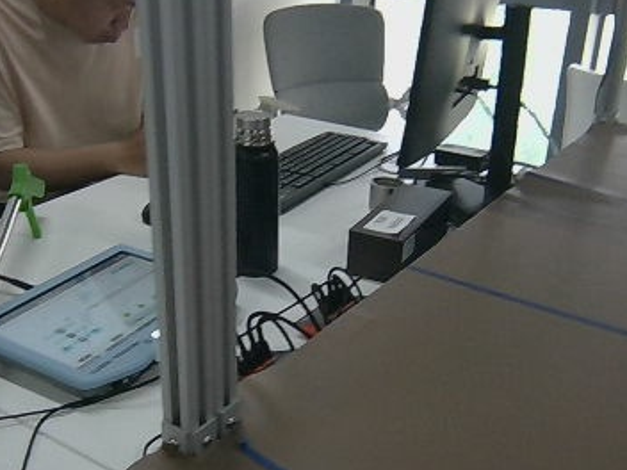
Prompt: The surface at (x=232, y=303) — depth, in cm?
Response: 61.2 cm

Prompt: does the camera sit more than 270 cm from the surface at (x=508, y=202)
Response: no

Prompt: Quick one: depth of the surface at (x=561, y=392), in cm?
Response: 73.2 cm

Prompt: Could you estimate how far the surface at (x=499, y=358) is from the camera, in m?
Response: 0.777 m

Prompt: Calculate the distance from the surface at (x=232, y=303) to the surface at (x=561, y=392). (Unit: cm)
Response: 31.2 cm

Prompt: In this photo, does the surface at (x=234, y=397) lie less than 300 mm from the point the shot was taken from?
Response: no

